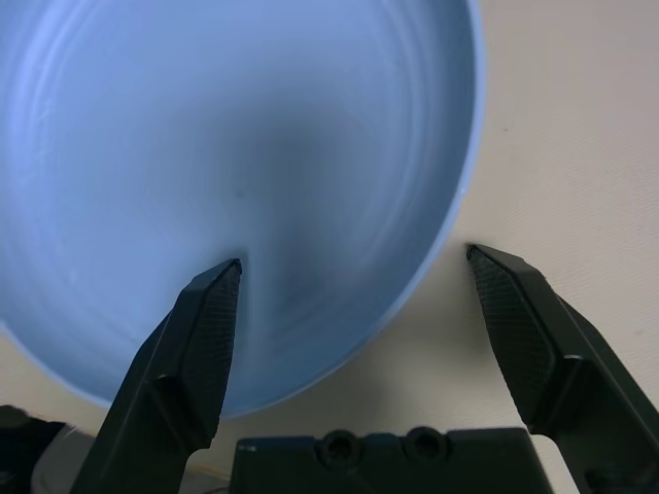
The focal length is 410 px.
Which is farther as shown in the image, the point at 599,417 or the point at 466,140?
the point at 466,140

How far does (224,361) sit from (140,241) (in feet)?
0.24

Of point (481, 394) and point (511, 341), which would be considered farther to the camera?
point (481, 394)

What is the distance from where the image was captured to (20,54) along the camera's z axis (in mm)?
160

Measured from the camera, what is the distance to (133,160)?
15.7 cm

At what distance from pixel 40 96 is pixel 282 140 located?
0.11 metres

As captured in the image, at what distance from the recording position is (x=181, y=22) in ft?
0.49

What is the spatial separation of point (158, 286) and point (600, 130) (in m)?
0.16

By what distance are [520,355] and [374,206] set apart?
6.4 cm

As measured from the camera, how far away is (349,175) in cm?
13.5

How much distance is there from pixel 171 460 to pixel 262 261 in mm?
70

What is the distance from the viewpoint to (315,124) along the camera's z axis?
0.14 meters

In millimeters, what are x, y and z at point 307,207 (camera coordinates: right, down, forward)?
(-6, -14, 139)

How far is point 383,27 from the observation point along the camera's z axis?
0.13 meters

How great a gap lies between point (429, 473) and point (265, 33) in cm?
14.1

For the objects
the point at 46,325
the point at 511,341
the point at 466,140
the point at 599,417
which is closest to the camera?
the point at 599,417

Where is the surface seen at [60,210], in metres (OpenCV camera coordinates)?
(-0.108, -0.015, 0.163)

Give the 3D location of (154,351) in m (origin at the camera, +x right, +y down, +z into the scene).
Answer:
(-0.036, 0.022, 0.086)

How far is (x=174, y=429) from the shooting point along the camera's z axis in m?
0.09

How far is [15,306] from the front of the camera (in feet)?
0.51

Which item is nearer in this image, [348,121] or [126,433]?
[126,433]

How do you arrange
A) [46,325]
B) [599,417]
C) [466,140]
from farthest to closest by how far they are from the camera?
[46,325] > [466,140] > [599,417]

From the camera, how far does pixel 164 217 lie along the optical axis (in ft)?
0.50
